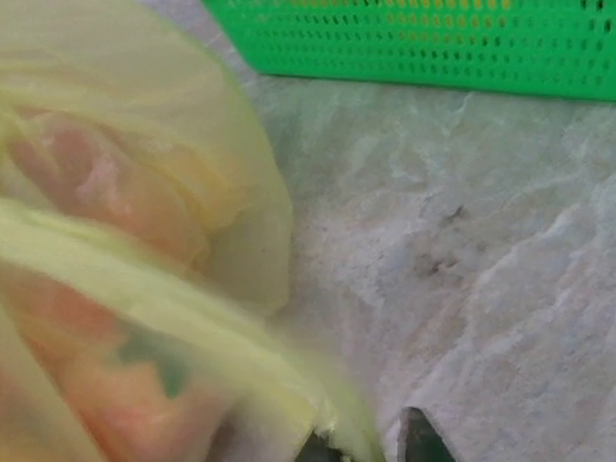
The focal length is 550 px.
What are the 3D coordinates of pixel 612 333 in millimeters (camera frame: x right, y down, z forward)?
(119, 40, 200)

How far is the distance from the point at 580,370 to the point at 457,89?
7.94 inches

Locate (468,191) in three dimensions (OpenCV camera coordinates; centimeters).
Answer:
(8.3, -2.0, 27.6)

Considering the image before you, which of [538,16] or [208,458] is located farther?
[538,16]

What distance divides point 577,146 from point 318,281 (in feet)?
0.498

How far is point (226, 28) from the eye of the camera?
388 mm

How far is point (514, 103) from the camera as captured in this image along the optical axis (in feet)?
1.019

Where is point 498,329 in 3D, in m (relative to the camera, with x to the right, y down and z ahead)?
(0.079, 0.041, 0.218)

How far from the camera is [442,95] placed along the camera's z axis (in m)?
0.338

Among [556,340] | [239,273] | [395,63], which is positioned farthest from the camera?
[395,63]

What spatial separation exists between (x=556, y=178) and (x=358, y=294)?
0.115 metres

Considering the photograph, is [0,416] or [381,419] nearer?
[0,416]

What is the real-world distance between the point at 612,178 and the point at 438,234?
3.48 inches

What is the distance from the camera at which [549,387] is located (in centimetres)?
19.5

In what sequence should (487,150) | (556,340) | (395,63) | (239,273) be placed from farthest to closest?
(395,63), (487,150), (239,273), (556,340)

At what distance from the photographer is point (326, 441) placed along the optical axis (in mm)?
78

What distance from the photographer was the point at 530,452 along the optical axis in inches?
7.17

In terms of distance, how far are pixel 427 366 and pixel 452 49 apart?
7.11 inches

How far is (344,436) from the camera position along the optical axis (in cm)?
8.4

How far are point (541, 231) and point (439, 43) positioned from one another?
125 mm

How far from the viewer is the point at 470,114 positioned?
1.040 ft

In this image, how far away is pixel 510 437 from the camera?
0.616ft

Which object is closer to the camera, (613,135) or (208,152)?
(208,152)
